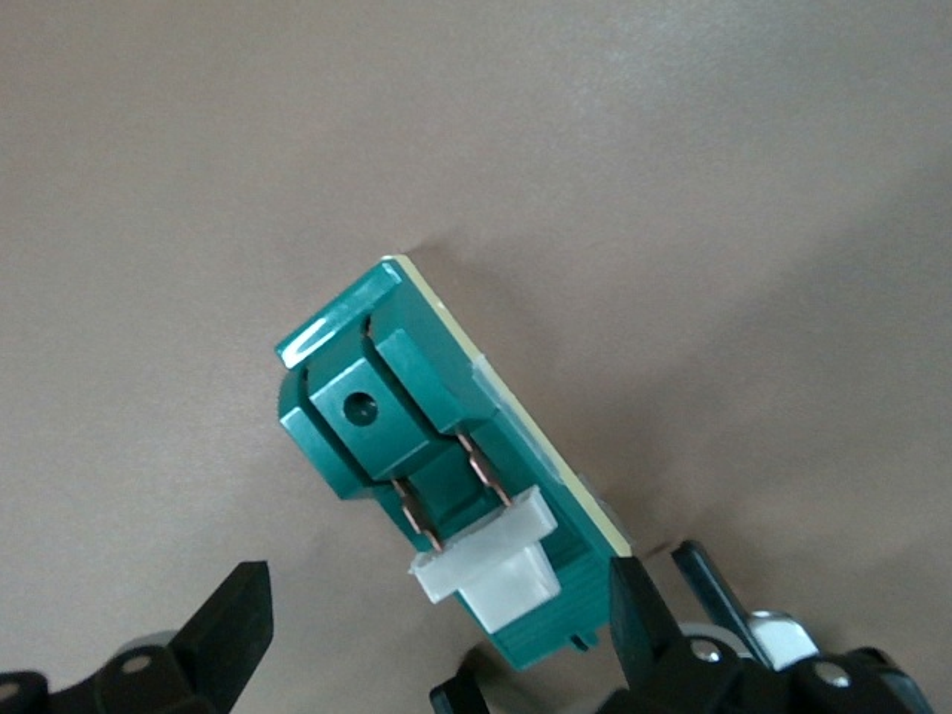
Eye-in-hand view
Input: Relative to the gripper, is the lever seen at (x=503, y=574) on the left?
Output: Nope
